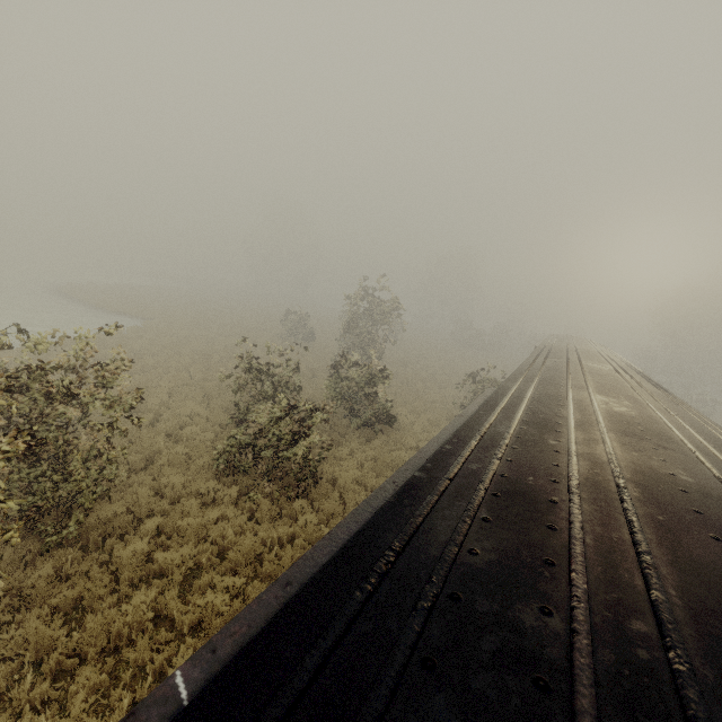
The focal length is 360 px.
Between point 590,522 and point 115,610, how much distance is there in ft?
25.5

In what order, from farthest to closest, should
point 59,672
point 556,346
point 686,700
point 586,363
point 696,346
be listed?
1. point 696,346
2. point 556,346
3. point 586,363
4. point 59,672
5. point 686,700

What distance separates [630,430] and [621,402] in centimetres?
171

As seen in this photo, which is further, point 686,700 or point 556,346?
point 556,346

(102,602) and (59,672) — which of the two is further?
(102,602)

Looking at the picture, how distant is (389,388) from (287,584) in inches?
847

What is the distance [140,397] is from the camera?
7.56 metres

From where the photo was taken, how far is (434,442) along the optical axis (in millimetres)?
3322

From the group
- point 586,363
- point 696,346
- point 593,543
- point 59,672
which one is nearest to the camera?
point 593,543

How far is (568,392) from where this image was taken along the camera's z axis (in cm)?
562

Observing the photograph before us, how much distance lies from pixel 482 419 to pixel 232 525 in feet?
24.6

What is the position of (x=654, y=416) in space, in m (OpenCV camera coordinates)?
(4.06, 0.77, 4.99)

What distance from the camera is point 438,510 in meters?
2.17

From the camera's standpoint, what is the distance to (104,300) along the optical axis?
32.3 meters

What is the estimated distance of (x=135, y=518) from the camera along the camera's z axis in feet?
28.7

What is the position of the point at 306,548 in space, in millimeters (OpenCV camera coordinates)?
(-1356, 4654, 8945)

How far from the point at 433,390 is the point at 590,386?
18.3 meters

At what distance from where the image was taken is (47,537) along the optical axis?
706 cm

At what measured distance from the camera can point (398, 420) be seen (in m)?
18.5

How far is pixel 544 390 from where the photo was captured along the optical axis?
5754 millimetres
